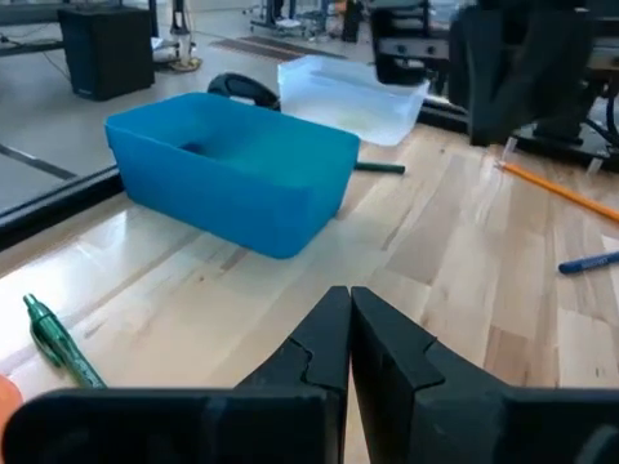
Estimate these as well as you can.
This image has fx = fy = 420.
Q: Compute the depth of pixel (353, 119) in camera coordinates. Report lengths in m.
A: 0.542 m
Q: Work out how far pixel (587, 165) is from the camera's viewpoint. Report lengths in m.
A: 0.546 m
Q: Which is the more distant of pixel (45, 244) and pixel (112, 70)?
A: pixel (112, 70)
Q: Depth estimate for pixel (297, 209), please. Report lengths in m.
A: 0.293 m
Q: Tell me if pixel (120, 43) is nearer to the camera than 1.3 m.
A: no
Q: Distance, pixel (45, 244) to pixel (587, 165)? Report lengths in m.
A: 0.620 m
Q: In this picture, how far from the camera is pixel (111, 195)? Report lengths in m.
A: 0.367 m
